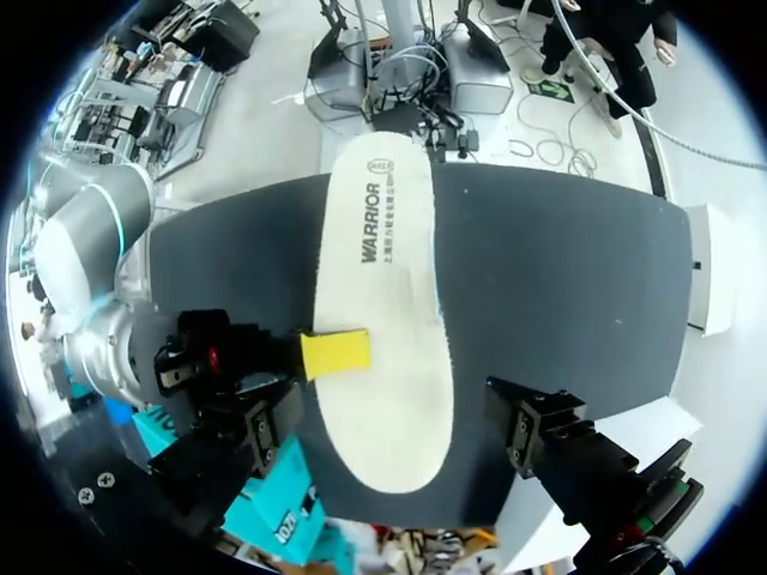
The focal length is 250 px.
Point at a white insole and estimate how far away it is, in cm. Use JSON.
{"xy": [387, 412], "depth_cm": 14.3}
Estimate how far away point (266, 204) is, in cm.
32.9
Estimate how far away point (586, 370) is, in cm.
28.3
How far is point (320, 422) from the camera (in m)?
0.362
